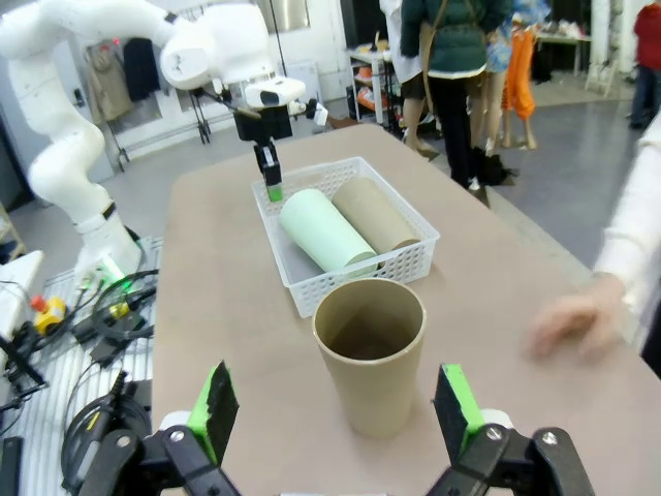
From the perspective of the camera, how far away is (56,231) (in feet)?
8.926

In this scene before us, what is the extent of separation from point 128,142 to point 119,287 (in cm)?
340.1

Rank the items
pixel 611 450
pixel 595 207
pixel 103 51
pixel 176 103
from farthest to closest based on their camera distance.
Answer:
pixel 176 103 > pixel 103 51 > pixel 595 207 > pixel 611 450

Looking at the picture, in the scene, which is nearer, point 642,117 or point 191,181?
point 191,181

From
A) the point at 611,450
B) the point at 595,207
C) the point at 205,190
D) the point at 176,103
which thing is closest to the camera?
the point at 611,450

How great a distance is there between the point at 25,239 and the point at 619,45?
25.075 feet

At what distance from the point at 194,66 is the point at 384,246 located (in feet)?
1.220

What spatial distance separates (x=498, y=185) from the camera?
218.1 cm

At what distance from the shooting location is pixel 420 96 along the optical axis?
6.841 ft

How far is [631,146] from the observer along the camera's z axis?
2.451 meters

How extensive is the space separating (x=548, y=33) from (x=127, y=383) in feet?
16.664

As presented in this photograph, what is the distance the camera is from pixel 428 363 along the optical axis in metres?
0.410

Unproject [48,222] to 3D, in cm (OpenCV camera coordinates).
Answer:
(-281.6, -35.6, 291.1)

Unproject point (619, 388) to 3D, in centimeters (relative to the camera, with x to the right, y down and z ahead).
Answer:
(32.9, 14.9, 32.6)

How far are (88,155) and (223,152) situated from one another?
8.833 ft

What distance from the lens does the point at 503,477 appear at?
0.284 ft

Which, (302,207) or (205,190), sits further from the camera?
(205,190)

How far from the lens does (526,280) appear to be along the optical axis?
0.480m

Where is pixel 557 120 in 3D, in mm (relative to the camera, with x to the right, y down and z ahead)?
(2072, -1289, 2895)

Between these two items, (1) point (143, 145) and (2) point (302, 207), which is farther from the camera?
(1) point (143, 145)

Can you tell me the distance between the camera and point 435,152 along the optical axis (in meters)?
2.631

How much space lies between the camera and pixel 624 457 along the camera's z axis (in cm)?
26.4

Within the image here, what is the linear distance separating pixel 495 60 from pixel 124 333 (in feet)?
6.909
